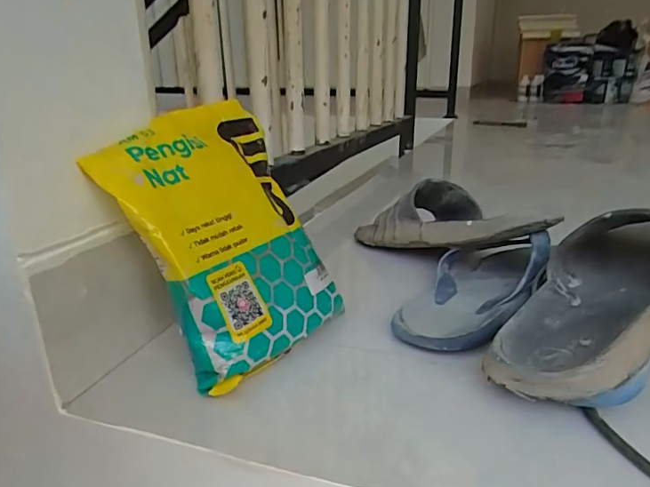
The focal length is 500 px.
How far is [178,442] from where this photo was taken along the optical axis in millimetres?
303

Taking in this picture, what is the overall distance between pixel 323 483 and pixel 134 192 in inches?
8.33

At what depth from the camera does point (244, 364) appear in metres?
0.344

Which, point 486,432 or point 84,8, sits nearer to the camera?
point 486,432

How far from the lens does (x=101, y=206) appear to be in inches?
13.98

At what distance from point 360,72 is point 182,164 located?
2.347ft

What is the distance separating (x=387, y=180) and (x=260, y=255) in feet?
3.246

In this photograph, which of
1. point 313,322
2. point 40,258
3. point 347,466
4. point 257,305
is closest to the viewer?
point 347,466

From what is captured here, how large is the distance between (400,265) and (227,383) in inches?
11.91

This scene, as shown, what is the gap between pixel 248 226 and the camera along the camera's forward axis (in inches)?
14.80

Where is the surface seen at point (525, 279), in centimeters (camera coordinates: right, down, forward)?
(17.5, 3.2, 43.2)

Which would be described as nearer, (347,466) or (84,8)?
(347,466)

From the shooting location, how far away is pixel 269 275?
0.377 metres

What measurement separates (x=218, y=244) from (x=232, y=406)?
11.0cm

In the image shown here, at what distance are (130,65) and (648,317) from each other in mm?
396

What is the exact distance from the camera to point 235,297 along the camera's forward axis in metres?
0.345

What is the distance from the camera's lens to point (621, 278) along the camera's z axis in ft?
1.303

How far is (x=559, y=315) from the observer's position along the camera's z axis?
37.3 cm

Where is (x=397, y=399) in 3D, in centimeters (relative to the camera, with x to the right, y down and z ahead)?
(4.9, 10.6, 33.4)

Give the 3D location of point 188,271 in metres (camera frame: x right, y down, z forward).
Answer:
(-0.088, 0.019, 0.329)

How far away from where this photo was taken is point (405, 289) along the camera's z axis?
0.518 meters

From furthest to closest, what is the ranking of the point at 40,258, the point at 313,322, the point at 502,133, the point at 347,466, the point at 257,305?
1. the point at 502,133
2. the point at 313,322
3. the point at 257,305
4. the point at 40,258
5. the point at 347,466
